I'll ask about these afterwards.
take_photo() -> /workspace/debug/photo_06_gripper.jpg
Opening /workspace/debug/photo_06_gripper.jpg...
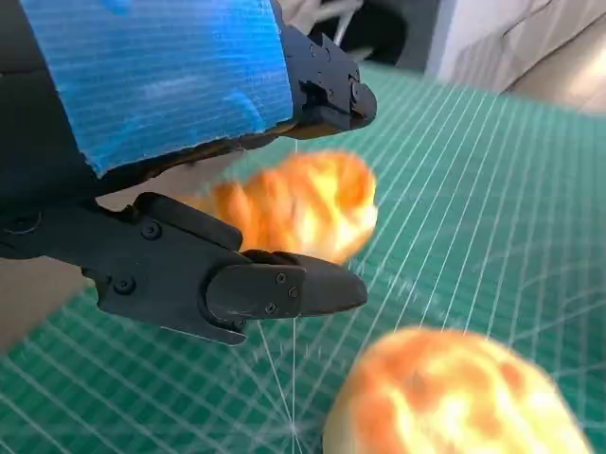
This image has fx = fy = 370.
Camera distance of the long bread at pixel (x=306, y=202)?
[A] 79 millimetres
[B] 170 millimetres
B
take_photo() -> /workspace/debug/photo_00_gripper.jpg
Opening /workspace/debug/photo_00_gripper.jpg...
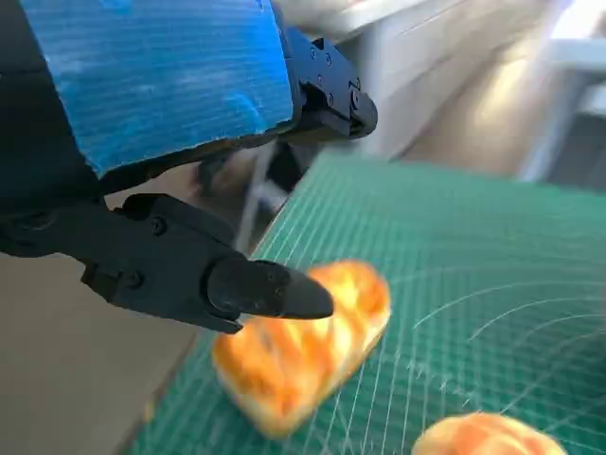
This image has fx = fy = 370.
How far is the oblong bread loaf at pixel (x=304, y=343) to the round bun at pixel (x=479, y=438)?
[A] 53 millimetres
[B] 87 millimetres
B
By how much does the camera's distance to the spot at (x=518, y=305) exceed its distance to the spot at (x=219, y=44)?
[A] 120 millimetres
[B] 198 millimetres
B
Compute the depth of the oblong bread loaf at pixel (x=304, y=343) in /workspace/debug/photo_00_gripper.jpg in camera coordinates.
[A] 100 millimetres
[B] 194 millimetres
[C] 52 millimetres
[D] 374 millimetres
B
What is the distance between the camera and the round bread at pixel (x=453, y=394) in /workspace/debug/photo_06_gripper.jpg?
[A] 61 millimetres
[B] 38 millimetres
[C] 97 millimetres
C
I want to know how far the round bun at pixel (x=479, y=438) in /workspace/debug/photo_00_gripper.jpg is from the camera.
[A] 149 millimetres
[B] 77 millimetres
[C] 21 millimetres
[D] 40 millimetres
A
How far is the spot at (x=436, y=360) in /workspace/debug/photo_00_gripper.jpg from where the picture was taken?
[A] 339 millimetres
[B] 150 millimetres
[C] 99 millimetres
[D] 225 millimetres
D
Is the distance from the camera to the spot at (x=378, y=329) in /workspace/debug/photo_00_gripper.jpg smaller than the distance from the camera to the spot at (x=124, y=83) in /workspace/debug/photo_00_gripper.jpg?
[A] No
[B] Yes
A
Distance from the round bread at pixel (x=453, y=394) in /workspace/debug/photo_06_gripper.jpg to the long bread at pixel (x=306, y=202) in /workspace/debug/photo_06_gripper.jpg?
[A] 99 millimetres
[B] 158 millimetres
A
